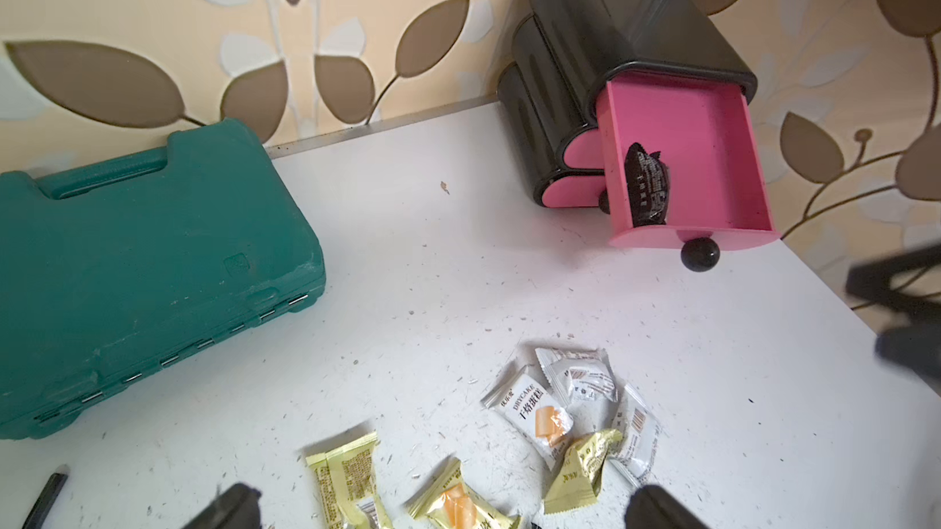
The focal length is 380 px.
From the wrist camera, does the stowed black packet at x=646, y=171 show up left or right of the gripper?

Right

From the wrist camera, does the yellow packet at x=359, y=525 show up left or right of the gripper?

Left

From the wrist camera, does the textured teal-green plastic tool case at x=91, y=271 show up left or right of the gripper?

Left

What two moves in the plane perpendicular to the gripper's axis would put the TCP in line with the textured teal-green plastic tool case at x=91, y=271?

Left by 25.8 cm, then down by 2.9 cm

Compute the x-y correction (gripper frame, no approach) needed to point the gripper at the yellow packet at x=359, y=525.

Left by 6.3 cm, then down by 17.9 cm

